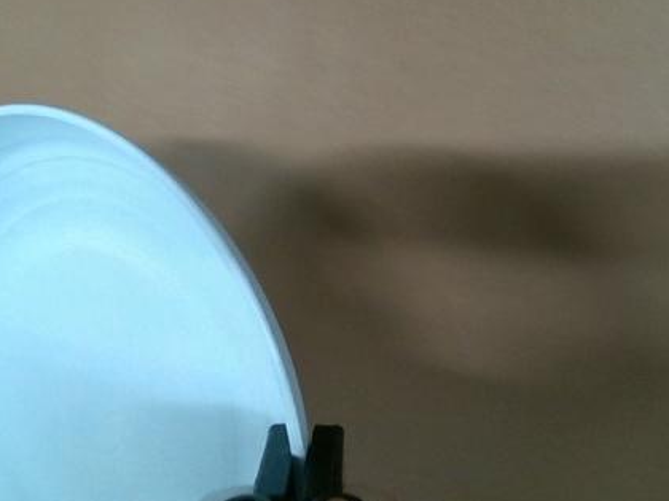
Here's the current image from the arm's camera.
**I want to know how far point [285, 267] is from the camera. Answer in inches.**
Approximately 10.0 in.

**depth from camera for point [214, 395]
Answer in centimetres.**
18.9 cm.

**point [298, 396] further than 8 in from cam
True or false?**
false

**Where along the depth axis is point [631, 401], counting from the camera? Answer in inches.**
I'd estimate 7.5 in.

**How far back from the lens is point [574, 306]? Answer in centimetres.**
Close to 19.5 cm.

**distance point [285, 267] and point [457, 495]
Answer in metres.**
I'd say 0.109 m.

